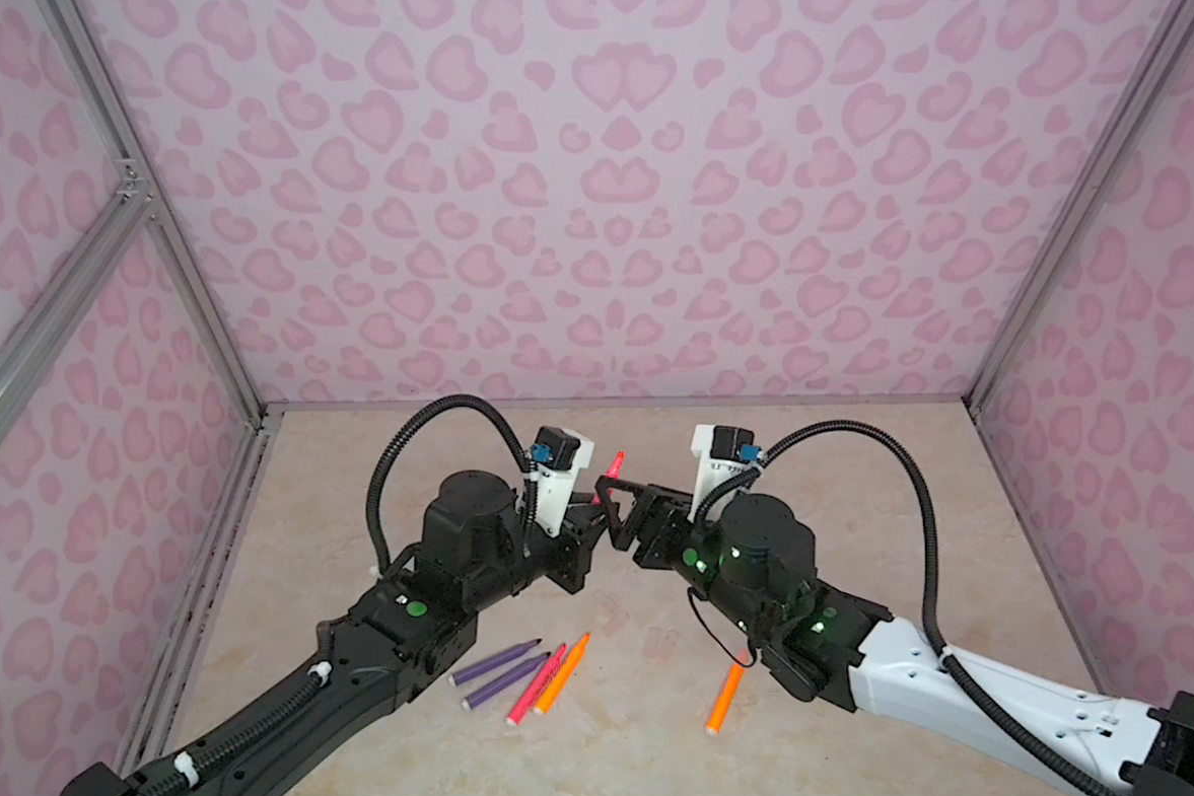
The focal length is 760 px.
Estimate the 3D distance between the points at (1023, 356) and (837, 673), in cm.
82.2
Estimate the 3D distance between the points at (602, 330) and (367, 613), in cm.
69.9
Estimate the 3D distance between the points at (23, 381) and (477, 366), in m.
0.617
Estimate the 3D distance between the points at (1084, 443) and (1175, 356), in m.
0.180
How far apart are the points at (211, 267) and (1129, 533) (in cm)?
126.8
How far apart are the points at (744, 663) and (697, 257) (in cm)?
62.3
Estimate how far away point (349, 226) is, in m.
1.025
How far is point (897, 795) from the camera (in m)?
0.846
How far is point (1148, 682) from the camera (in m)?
0.924
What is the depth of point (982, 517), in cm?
108.7
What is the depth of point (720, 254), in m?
1.060
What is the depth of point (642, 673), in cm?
93.7
